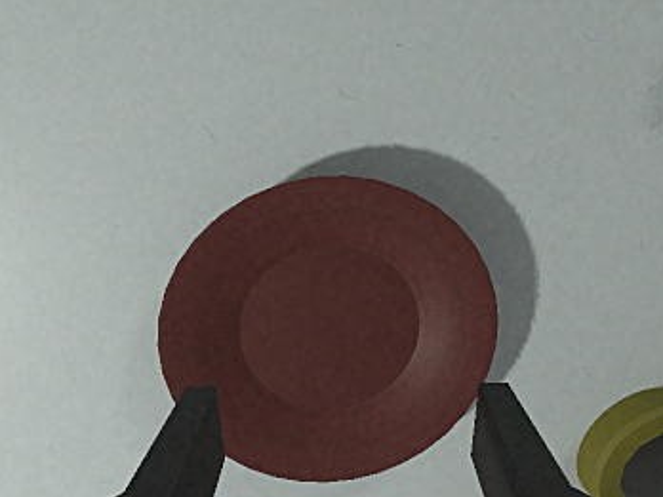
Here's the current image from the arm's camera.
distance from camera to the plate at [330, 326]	0.26 m
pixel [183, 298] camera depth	0.23 m
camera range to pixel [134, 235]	0.24 m
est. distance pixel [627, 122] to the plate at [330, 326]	0.17 m
